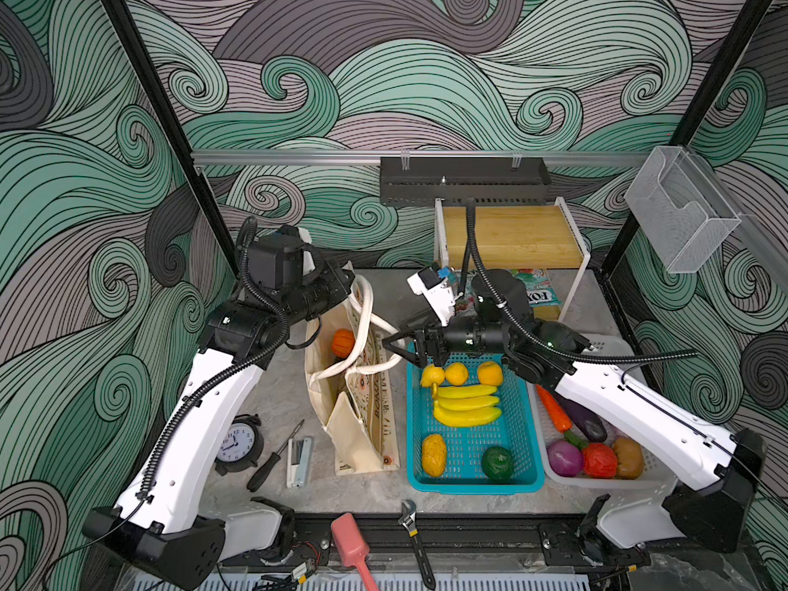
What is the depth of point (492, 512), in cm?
79.6
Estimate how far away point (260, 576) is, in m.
0.724
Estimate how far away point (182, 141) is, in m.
0.925
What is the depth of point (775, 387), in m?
0.717
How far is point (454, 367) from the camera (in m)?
0.960
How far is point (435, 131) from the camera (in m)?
0.936
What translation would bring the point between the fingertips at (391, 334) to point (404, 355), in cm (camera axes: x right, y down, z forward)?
2.2, 2.9, -5.0
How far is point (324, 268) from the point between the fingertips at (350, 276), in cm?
10.8
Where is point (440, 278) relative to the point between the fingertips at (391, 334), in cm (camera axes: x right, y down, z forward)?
7.5, -8.8, -7.2
